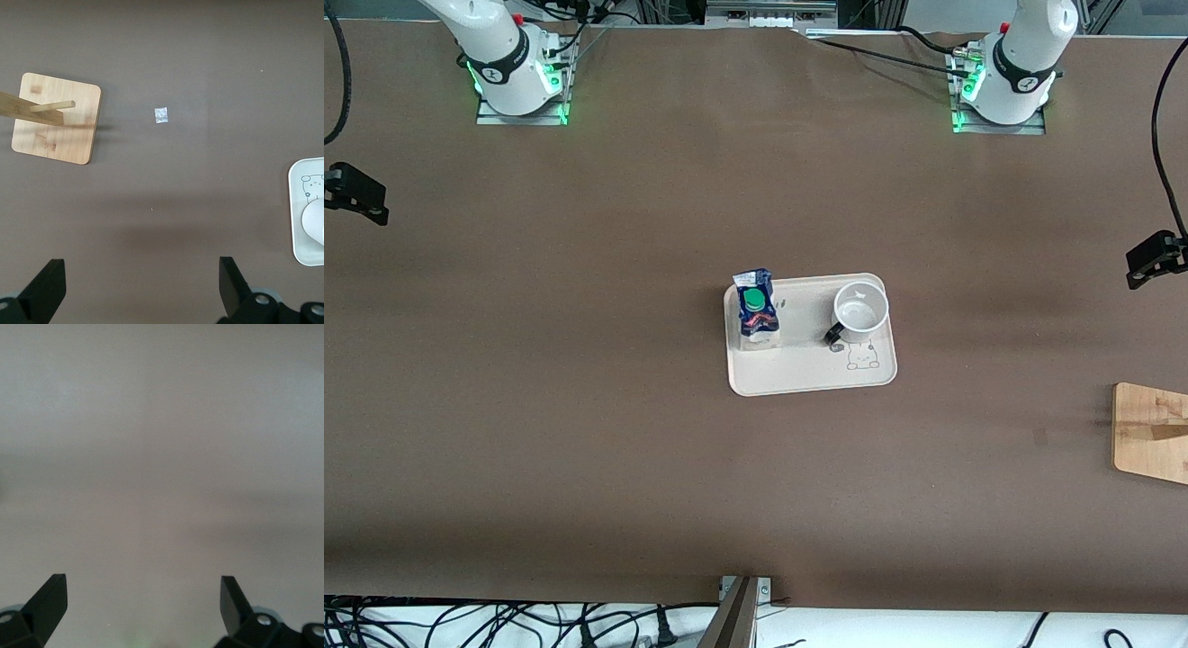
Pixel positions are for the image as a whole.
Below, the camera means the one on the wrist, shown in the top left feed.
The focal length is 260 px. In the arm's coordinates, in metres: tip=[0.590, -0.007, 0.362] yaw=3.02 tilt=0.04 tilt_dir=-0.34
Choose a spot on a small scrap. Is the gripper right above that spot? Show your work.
Small scrap: pixel (161, 115)
Going straight down, the gripper lands at: (161, 181)
Error right in the image ≈ 0.002 m
Error up in the image ≈ 0.131 m
Image right, in the arm's axes = (cos(yaw), sin(yaw)) = (cos(3.02), sin(3.02)) = (-0.993, 0.121)
Image up, in the arm's axes = (-sin(yaw), cos(yaw)) = (-0.121, -0.993)
Move = error right · image right + error up · image up = 0.002 · (-0.993, 0.121) + 0.131 · (-0.121, -0.993) = (-0.018, -0.130) m
New position = tip + move = (0.590, -0.007) + (-0.018, -0.130) = (0.572, -0.137) m
Length of the move = √((-0.018)² + (-0.130)²) = 0.131 m
Lined up (within 0.02 m)? 0.131 ≥ 0.02, so no
